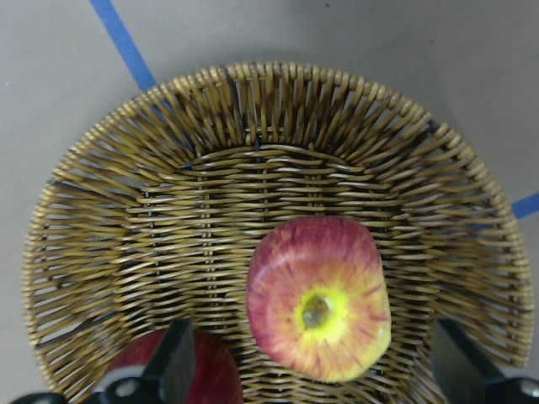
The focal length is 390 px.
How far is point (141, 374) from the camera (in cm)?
10.6
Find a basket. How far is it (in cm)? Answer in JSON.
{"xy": [156, 209], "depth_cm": 22.4}
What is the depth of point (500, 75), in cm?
20.3
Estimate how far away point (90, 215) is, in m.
0.213
